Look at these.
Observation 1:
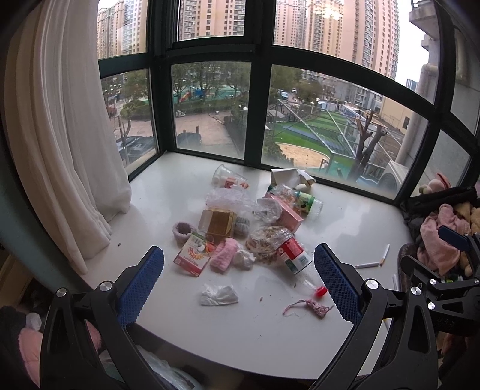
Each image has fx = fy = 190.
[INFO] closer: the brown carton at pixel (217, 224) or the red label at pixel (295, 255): The red label.
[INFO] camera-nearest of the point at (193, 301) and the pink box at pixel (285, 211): The point at (193, 301).
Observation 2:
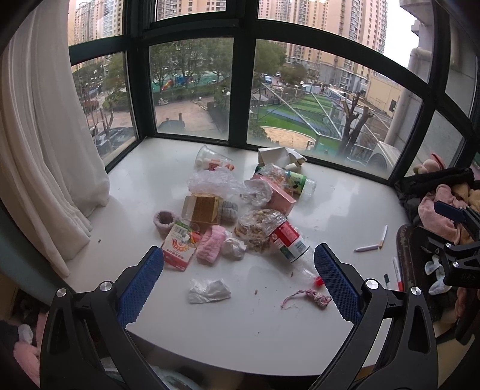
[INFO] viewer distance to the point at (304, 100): 63.0 cm.
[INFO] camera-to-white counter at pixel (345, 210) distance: 59.4 cm.
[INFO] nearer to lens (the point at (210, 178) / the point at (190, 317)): The point at (190, 317).
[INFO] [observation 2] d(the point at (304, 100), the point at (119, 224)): 80.0 cm.
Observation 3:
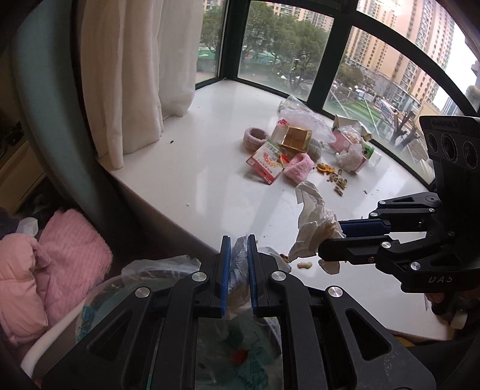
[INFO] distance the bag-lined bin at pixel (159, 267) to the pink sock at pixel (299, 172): 36.7 cm.
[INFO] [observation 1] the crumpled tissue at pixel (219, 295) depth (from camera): 40.7 cm.
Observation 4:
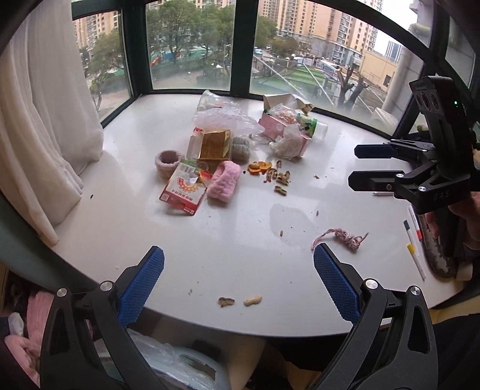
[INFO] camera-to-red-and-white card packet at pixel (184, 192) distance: 37.8 cm.
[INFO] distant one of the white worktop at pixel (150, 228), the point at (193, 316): The white worktop at pixel (150, 228).
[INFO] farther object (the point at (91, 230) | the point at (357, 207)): The point at (357, 207).
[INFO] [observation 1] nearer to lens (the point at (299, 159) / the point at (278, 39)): The point at (278, 39).
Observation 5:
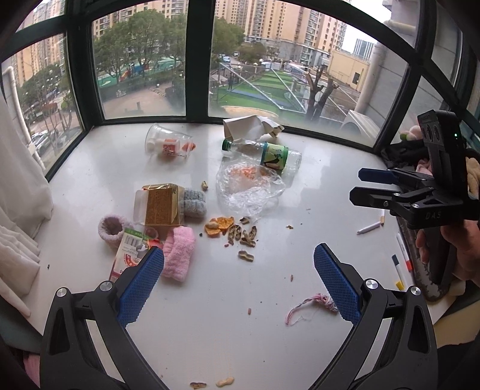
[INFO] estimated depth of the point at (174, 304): 26.4 cm.
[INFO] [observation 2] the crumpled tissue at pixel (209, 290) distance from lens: 36.5 cm.
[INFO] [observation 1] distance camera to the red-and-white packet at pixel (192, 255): 49.1 cm.
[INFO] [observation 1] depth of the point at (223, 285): 44.9 cm.
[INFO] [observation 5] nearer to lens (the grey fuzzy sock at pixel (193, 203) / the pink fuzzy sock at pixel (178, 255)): The pink fuzzy sock.
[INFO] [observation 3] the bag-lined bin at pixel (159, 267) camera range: 18.8 cm.
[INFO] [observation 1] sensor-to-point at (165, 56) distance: 62.4 cm.
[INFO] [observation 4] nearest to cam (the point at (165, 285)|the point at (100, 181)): The point at (165, 285).
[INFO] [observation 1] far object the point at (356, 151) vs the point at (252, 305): The point at (356, 151).
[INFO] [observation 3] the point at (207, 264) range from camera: 9.2 cm.
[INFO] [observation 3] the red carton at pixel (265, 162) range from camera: 45.0 cm.
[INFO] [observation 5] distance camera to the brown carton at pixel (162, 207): 33.7 cm.
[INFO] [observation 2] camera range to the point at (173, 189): 61.3 cm.
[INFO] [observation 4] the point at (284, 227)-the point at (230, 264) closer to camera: The point at (230, 264).
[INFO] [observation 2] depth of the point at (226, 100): 70.6 cm.
